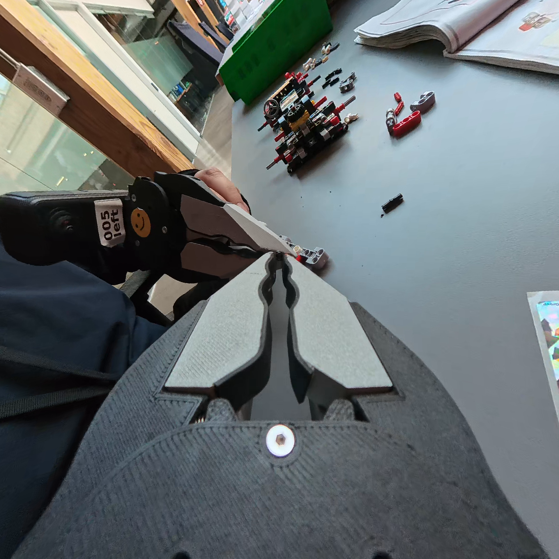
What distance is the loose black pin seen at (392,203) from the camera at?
18.4 cm
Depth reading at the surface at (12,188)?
301.6 cm
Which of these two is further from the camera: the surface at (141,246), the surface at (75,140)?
The surface at (75,140)
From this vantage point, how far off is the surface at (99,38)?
362.2 cm
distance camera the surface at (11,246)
14.0 cm
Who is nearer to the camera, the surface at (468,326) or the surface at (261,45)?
The surface at (468,326)
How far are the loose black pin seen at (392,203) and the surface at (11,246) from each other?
25.7 cm
